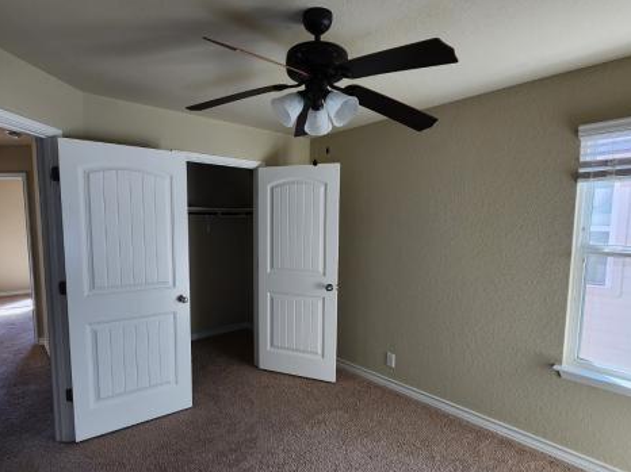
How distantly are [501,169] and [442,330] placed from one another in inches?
48.9

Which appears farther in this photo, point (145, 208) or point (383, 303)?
point (383, 303)

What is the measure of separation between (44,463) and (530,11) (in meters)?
3.44

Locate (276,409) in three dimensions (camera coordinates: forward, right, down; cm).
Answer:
(278, -30, 135)

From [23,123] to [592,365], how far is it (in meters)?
3.59

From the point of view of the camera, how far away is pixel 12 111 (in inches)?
77.7

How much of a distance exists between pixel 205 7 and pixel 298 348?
2694 mm

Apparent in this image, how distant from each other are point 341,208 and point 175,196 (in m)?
1.56

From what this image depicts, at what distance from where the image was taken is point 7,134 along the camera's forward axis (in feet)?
11.7

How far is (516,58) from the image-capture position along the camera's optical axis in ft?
6.92

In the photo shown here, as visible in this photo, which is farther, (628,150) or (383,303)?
(383,303)

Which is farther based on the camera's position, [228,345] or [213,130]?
[228,345]

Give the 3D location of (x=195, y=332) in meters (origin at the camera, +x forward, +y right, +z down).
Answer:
(4.38, -1.47, 1.18)

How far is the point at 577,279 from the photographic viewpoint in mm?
2277

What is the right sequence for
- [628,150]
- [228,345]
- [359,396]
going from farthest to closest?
1. [228,345]
2. [359,396]
3. [628,150]

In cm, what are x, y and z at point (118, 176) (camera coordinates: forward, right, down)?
(240, -130, -38)

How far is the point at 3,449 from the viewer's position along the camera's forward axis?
2.17 metres

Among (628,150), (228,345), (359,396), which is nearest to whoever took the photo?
(628,150)

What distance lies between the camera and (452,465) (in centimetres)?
221

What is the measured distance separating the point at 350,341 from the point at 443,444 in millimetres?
1279

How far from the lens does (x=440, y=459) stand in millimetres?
2266

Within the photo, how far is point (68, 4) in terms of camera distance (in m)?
1.53

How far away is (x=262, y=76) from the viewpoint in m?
2.28
